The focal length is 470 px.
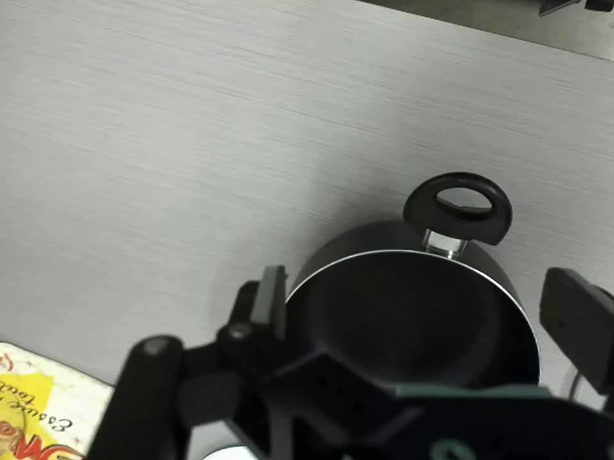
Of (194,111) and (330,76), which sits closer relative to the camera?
(330,76)

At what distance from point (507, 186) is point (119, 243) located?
0.445m

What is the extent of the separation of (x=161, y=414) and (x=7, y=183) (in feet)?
1.991

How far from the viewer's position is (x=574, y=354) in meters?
0.137

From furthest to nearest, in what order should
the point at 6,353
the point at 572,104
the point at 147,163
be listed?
the point at 6,353 > the point at 147,163 > the point at 572,104

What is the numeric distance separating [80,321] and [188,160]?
29.2cm

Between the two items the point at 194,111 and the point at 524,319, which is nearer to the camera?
the point at 524,319

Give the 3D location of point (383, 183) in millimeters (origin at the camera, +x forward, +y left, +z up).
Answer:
(475, -78, 48)

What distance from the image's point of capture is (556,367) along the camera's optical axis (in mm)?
515

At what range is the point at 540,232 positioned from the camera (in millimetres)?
456

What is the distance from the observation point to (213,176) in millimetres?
518

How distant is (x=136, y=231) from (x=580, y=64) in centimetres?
49.3

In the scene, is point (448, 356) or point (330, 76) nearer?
point (330, 76)

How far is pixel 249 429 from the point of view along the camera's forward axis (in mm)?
115

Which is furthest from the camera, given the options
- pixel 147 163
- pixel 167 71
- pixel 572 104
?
pixel 147 163

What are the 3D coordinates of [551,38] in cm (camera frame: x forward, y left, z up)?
(116.4, -61.8, 48.6)

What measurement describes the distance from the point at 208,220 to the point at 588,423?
48.9 cm

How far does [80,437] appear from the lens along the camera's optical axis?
27.41 inches

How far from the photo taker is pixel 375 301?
50.7 cm

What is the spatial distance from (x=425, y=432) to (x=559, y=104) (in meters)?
0.417

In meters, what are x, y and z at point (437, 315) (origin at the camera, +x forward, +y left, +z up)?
(0.494, -0.139, -0.091)

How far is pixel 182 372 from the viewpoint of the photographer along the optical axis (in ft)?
0.350

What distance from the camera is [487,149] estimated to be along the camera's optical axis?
43.9 cm
